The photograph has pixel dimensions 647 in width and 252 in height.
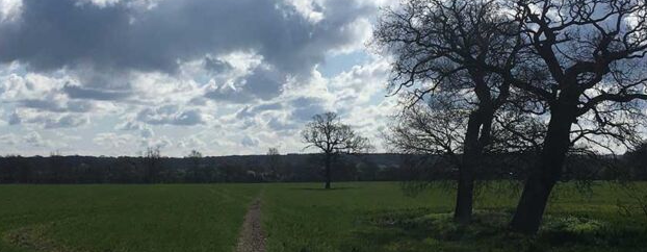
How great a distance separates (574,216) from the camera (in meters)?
31.1

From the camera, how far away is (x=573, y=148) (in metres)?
23.4

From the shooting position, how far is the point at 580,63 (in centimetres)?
2282

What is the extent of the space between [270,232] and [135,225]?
7721mm

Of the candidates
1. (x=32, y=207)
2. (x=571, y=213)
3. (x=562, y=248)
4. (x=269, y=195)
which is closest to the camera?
(x=562, y=248)

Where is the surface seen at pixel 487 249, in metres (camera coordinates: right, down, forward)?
(4.77, 3.59, 20.23)

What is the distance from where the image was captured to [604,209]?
3854 centimetres

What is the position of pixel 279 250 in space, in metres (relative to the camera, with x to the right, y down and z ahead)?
(-1.40, 4.02, 23.03)

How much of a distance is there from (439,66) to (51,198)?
176 ft

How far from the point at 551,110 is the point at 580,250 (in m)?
5.50

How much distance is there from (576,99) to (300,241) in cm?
1101

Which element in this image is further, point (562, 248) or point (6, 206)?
point (6, 206)

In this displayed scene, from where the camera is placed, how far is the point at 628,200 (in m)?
51.0

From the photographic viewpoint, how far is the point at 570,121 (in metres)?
22.6

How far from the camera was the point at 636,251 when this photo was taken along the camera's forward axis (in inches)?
745

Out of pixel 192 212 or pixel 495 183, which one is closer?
pixel 495 183

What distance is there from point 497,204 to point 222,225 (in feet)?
59.9

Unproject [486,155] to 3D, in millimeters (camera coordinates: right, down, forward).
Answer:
(5787, 1054, 24639)

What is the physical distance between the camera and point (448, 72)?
25.6 meters

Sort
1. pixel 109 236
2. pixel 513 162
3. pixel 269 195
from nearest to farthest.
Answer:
pixel 513 162, pixel 109 236, pixel 269 195

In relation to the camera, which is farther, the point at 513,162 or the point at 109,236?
the point at 109,236

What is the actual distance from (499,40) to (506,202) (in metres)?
24.5

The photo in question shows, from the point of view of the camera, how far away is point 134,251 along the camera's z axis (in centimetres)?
2297
